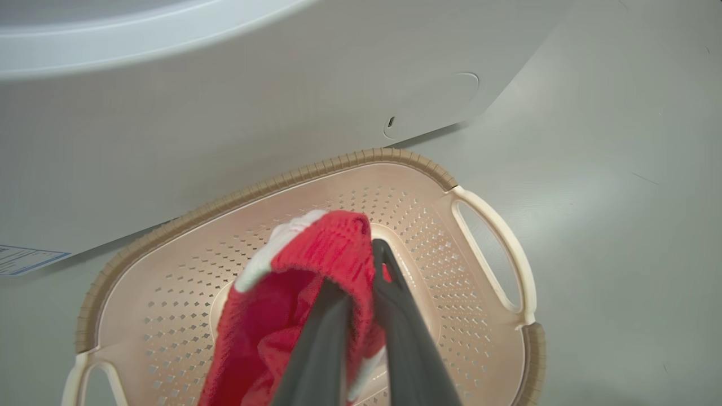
Input: Quick one: depth of the surface at [191, 26] in mm? A rough figure will do. Just the number.
Output: 113
Input: How far is the surface at [191, 26] located from the surface at [180, 33] in mm? A rough figure will do. Just the number.
Output: 6
Input: From this vantage point, how far off is the surface at [180, 33] in mm? A rough figure will do. Just the number.
Output: 113
